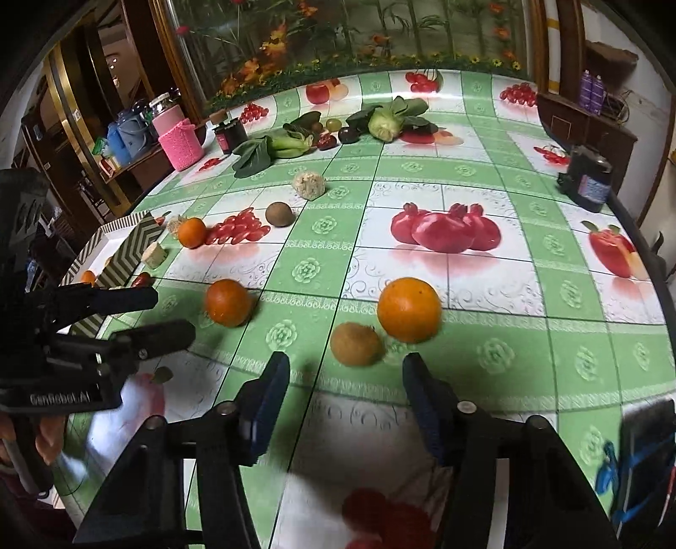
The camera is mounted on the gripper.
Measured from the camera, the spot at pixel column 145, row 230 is 25 cm away.
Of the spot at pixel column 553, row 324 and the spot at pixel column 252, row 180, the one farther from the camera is the spot at pixel column 252, row 180.
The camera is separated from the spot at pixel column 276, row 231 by 22 cm.
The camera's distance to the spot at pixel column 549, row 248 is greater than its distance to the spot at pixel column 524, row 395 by 5 cm.
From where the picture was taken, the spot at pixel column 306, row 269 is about 19 cm away.
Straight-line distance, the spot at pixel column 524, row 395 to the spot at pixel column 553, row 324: 5 cm.
